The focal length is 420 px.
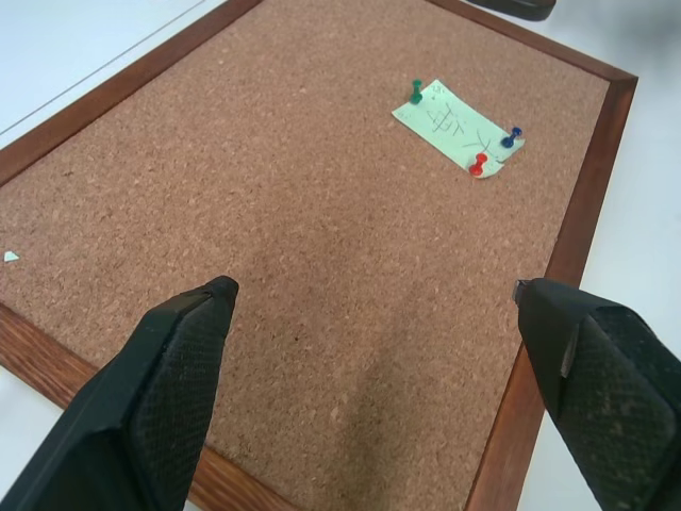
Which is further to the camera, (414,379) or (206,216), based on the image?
(206,216)

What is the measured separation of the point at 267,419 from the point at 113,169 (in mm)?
150

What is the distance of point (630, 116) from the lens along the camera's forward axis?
317 mm

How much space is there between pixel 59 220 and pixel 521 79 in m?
0.311

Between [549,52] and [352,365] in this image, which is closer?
[352,365]

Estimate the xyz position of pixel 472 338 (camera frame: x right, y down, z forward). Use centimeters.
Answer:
(6.2, 3.8, 19.7)

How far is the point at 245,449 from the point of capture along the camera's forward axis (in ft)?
0.530

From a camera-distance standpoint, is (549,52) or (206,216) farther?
(549,52)

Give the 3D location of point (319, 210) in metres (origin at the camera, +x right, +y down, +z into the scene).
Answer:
(-0.011, -0.025, 0.222)

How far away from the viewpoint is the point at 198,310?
82 mm

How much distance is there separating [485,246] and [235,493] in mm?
165

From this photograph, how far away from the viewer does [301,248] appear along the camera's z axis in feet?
0.685

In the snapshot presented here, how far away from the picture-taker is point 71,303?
18.0 cm

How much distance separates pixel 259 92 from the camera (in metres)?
0.260

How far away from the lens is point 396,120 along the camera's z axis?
0.264 meters

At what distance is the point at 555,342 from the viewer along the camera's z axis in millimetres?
80

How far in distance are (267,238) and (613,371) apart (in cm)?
16.6

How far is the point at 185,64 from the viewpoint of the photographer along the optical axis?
0.266 metres

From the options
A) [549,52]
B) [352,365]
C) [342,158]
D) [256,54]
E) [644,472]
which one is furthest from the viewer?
[549,52]

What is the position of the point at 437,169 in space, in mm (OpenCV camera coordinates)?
(57, -52, 248)

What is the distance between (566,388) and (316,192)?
17.1 centimetres

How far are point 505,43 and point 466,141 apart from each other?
127mm

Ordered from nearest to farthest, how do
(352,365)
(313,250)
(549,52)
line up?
1. (352,365)
2. (313,250)
3. (549,52)
